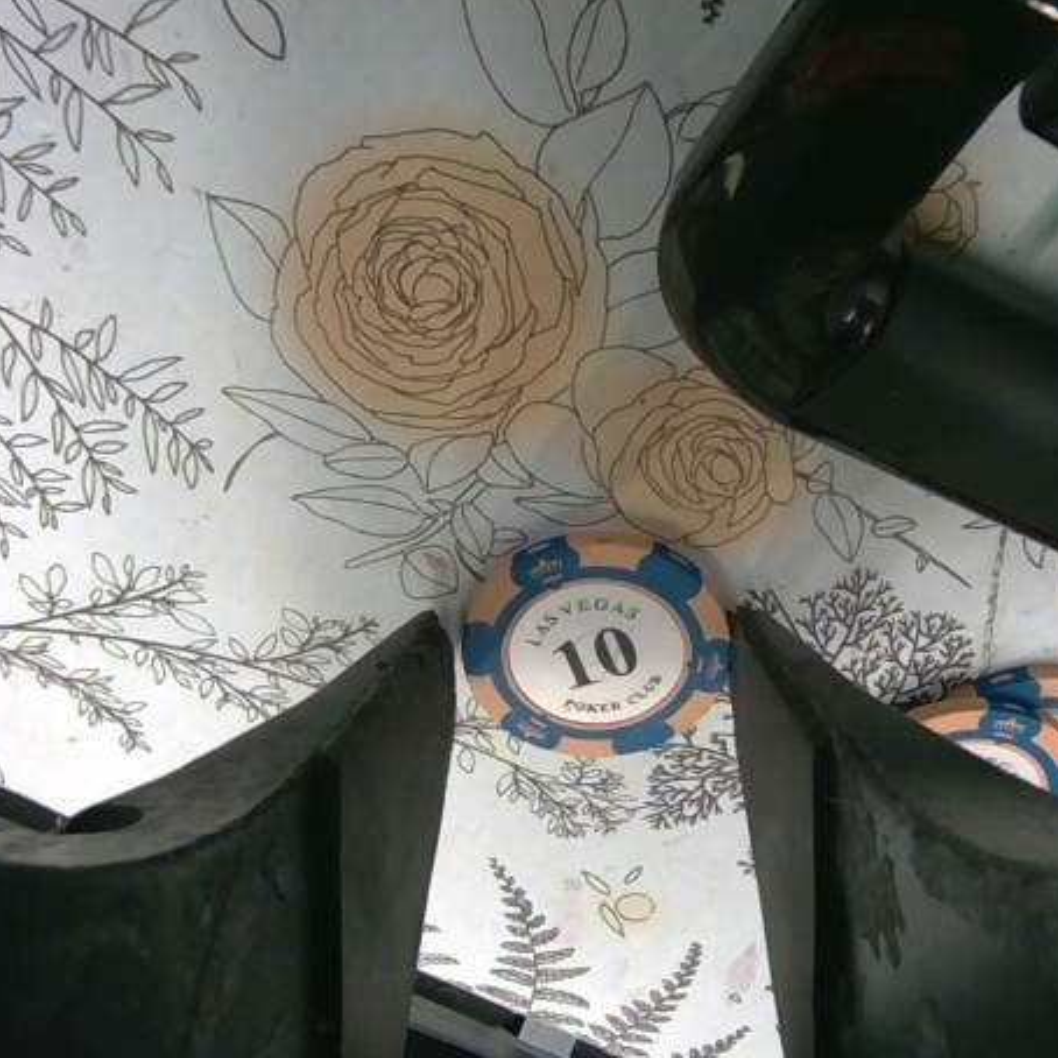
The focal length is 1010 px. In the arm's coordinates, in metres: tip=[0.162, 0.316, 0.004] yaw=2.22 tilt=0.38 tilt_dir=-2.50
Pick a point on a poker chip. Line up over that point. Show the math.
Poker chip: pixel (597, 632)
Spot straight below the gripper: (591, 633)
Error right in the picture ≈ 0.001 m
Error up in the picture ≈ 0.003 m
Picture right, in the arm's axes = (cos(yaw), sin(yaw)) = (cos(2.22), sin(2.22)) = (-0.605, 0.797)
Picture up, in the arm's axes = (-sin(yaw), cos(yaw)) = (-0.797, -0.605)
Move = error right × picture right + error up × picture up = 0.001 × (-0.605, 0.797) + 0.003 × (-0.797, -0.605) = (-0.003, -0.001) m
New position = tip + move = (0.162, 0.316) + (-0.003, -0.001) = (0.159, 0.315) m
Distance to move = √((-0.003)² + (-0.001)²) = 0.003 m
Lined up already (within 0.02 m)? 0.003 < 0.02, so yes
